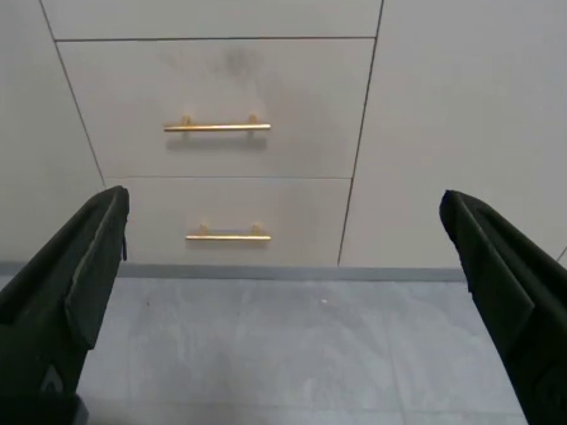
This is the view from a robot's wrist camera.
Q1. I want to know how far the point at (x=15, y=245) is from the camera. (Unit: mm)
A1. Approximately 805 millimetres

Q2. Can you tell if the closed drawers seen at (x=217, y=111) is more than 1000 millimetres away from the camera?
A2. No

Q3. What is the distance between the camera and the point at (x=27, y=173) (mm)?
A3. Approximately 671 millimetres

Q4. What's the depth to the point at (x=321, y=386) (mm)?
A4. Approximately 769 millimetres

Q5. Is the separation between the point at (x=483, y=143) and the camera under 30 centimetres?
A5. No

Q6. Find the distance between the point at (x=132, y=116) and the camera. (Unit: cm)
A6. Approximately 60 centimetres

